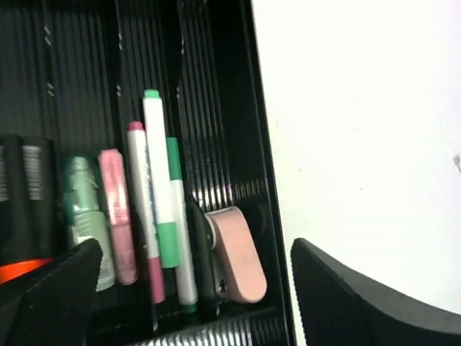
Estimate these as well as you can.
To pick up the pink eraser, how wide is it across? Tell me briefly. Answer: About 2.6 cm across.
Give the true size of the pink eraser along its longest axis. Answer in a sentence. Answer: My estimate is 6.5 cm.
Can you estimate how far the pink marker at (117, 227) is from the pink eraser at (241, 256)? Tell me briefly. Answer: Around 8.2 cm.
